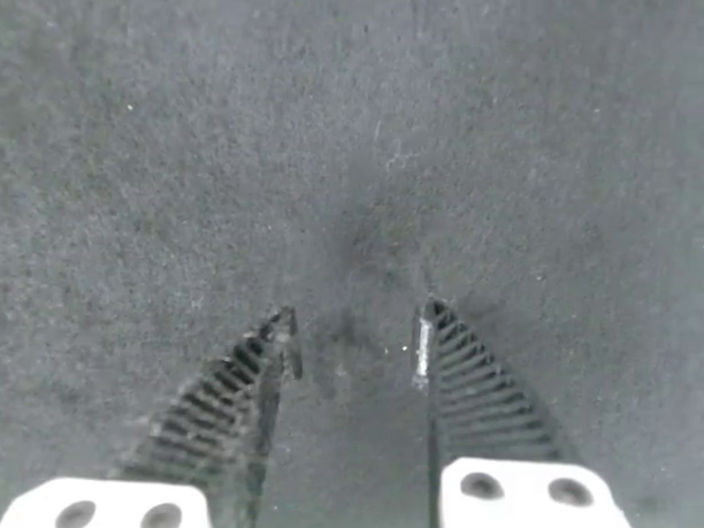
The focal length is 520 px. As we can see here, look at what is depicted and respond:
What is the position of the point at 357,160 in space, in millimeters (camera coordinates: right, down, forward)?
(1, -28, 139)

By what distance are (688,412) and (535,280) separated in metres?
0.082

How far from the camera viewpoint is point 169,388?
0.148 metres

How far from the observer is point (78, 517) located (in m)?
0.075

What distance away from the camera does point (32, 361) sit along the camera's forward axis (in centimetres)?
13.9

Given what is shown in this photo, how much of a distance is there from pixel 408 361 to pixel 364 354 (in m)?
0.014

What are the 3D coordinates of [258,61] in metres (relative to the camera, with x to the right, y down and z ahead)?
(-0.023, -0.050, 0.127)

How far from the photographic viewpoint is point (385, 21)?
0.427 feet

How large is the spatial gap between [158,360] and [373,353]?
61 mm

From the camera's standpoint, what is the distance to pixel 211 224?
0.137 meters

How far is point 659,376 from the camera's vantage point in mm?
179

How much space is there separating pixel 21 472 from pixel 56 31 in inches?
4.69

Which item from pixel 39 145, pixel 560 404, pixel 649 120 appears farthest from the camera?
pixel 560 404

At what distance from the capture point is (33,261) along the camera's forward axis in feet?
0.431

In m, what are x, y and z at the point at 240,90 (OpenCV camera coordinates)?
(-0.028, -0.043, 0.128)

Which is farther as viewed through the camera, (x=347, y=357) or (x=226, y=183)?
(x=347, y=357)

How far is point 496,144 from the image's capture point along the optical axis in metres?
0.145

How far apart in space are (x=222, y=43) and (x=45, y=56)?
0.040 metres

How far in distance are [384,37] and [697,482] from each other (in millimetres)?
194

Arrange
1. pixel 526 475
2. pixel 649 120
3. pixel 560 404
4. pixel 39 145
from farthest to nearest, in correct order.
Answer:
pixel 560 404
pixel 649 120
pixel 39 145
pixel 526 475

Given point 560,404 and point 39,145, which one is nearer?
point 39,145

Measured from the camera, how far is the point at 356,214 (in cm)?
14.3

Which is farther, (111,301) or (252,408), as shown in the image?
(111,301)
